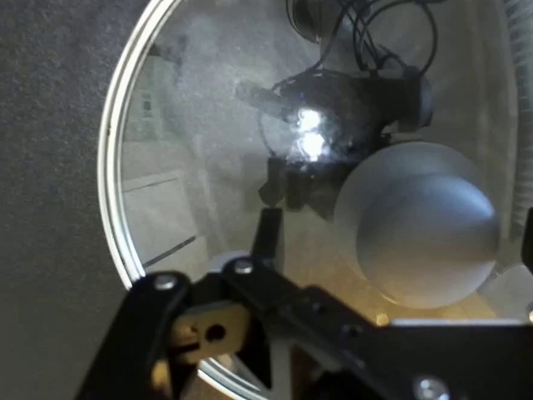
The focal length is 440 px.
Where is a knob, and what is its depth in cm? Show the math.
Location: (425, 240)
Opposite edges: (357, 236), (497, 245)
Span in pixels = sqrt((497 - 357)^2 + (245 - 236)^2) = 140 px
Actual span: about 4.9 cm
Distance from the camera = focal length * actual span / span in pixels = 440 * 4.9 / 140 = 15.4 cm
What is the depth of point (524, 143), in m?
0.206
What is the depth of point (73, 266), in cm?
22.0
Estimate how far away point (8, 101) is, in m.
0.194
